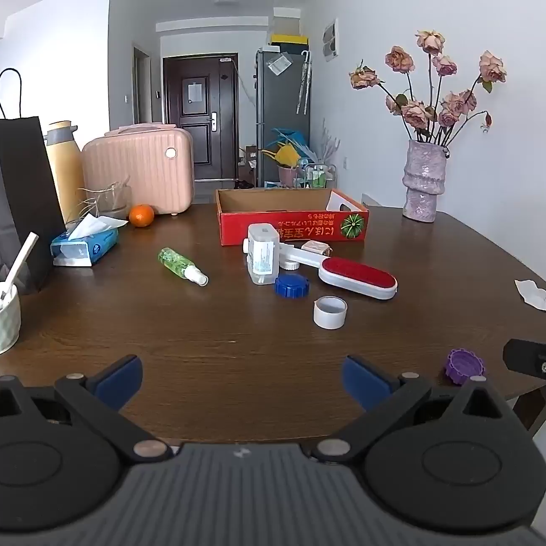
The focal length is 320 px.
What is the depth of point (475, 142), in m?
0.737
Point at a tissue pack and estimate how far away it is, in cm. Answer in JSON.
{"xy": [80, 253], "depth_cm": 56.3}
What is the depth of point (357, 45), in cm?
151.4
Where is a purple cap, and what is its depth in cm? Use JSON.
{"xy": [463, 364], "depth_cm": 30.6}
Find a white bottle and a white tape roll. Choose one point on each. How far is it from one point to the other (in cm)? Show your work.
White bottle: pixel (262, 235), depth ≈ 48.7 cm
White tape roll: pixel (329, 311), depth ≈ 42.8 cm
Offset in the image plane ≈ 14.6 cm
Depth offset = 48.7 − 42.8 = 5.9 cm
Straight-line distance = √(offset in the image plane² + depth offset²) = √(14.6² + 5.9²) = 15.7 cm
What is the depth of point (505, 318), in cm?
40.1
